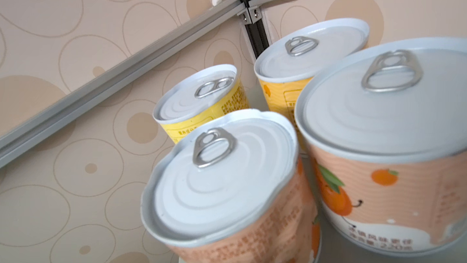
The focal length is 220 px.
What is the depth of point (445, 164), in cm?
6.4
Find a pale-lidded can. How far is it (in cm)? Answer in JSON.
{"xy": [229, 208], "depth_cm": 7.8}
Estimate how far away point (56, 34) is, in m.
0.322
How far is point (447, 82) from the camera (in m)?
0.080
